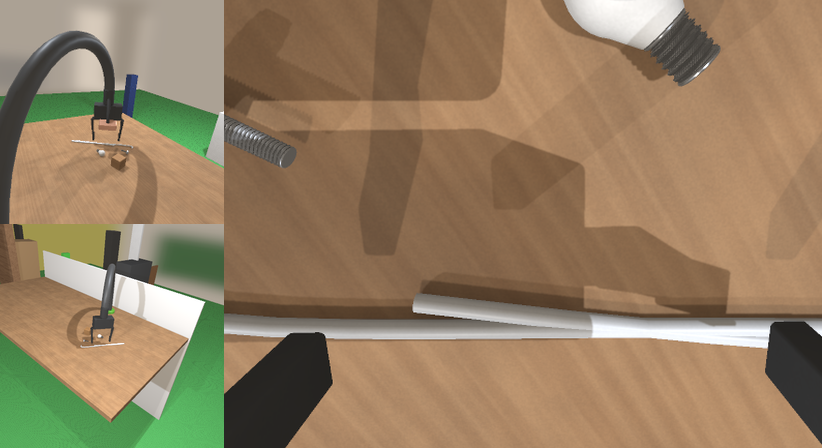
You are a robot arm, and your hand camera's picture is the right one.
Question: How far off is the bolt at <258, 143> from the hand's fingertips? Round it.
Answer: 9 cm away.

